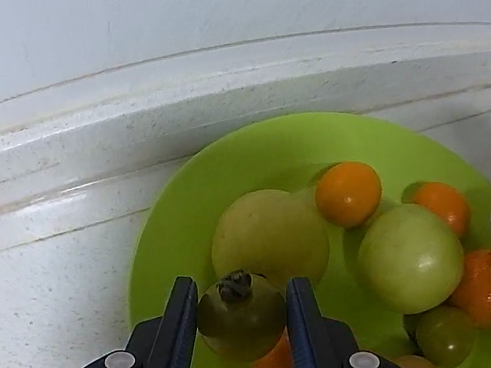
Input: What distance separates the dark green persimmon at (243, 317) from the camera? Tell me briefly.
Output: Depth: 11 cm.
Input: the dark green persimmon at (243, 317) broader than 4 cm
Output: No
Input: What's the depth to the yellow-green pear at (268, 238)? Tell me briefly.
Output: Around 15 cm.
